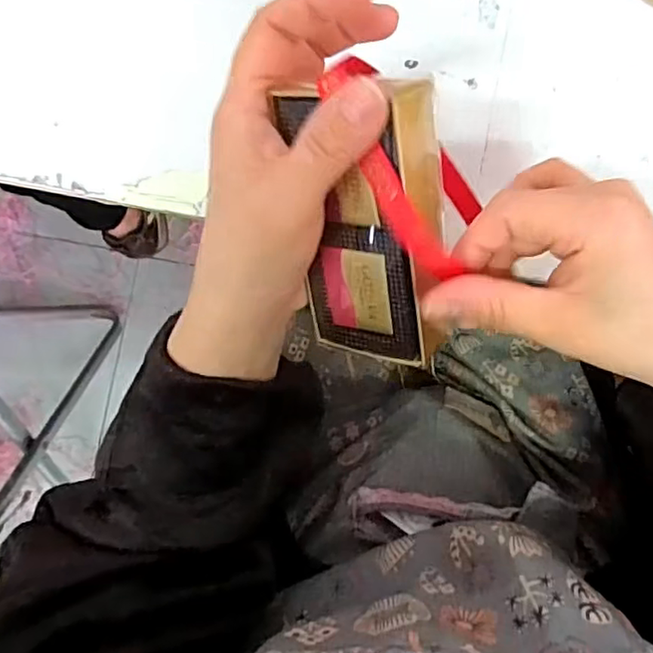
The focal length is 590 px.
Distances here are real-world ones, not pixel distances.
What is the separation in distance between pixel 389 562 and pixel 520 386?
153mm

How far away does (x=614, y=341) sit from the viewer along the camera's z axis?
0.679 feet

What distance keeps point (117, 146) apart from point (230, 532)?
224 millimetres

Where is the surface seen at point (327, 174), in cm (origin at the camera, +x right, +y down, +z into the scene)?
(0.2, -5.3, 20.7)

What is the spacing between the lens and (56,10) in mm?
365

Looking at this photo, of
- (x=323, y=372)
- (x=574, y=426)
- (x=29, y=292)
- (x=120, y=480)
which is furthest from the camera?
(x=29, y=292)

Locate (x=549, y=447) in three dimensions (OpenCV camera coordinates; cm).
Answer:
(16.1, 8.5, 40.8)

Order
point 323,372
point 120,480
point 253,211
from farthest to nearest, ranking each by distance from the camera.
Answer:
point 323,372, point 120,480, point 253,211

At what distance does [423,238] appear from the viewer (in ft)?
0.729

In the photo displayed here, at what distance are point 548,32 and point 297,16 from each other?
0.181 m

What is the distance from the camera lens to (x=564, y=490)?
1.320 ft

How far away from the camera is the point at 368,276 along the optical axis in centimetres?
24.4

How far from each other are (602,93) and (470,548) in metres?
0.266

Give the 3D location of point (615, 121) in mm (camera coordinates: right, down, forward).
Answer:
(167, -118, 310)

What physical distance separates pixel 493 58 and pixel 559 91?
43 mm

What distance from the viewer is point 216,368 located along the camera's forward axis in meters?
0.267

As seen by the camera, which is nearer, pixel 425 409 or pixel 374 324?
pixel 374 324

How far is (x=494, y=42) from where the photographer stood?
0.323 metres

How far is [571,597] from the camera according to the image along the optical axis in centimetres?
26.9

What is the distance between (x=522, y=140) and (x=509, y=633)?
0.253 metres

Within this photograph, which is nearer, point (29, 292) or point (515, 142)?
point (515, 142)

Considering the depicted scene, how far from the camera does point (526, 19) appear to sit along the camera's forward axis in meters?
0.318

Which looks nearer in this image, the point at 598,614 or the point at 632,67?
the point at 598,614
